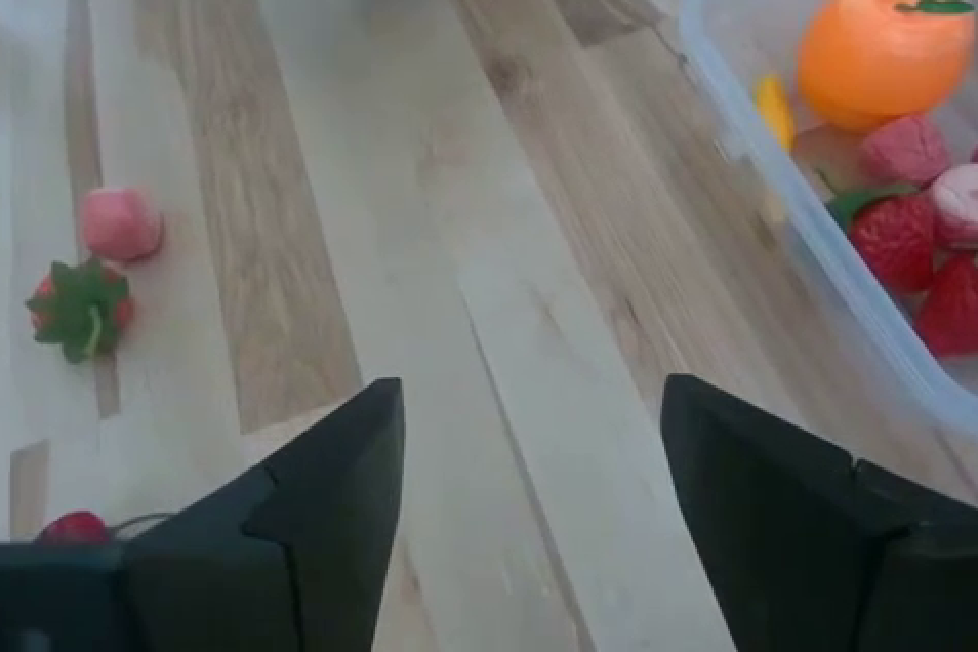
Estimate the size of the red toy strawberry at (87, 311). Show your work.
Actual size ≈ 3.3 cm
Opposite edges: (41, 283), (121, 333)
Size in the image = √((121 - 41)² + (333 - 283)²) = 94 px
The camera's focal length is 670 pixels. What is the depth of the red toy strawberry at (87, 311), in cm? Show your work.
Depth = focal length × actual size / size in the image = 670 × 3.3 / 94 = 23.5 cm
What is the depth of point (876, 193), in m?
0.21
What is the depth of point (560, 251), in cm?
25.0
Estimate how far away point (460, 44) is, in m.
0.30
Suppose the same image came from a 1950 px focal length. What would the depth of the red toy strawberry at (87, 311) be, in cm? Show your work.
Depth = focal length × actual size / size in the image = 1950 × 3.3 / 94 = 68.5 cm
